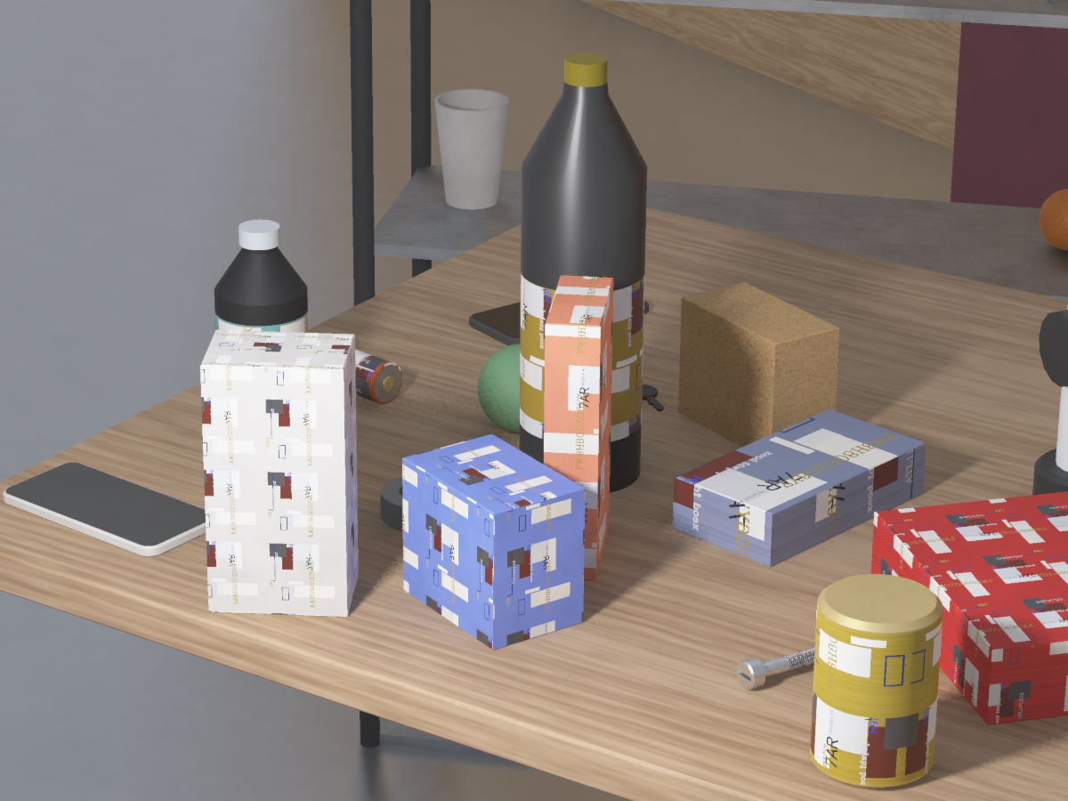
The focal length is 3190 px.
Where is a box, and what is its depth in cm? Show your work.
Pixel: (280, 473)
Opposite edges: (277, 332), (281, 614)
Size in the image = √((281 − 277)² + (614 − 332)²) = 282 px
Real size ≈ 18.6 cm
Distance = focal length × real size ÷ size in the image = 3190 × 18.6 ÷ 282 = 210.4 cm
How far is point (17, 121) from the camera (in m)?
5.489
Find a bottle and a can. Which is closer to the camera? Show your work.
Bottle: pixel (586, 239), depth ≈ 220.1 cm
Can: pixel (876, 681), depth ≈ 185.8 cm
Compare the depths: 185.8 < 220.1
Answer: can
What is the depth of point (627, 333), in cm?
224.2
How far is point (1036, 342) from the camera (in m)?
2.559
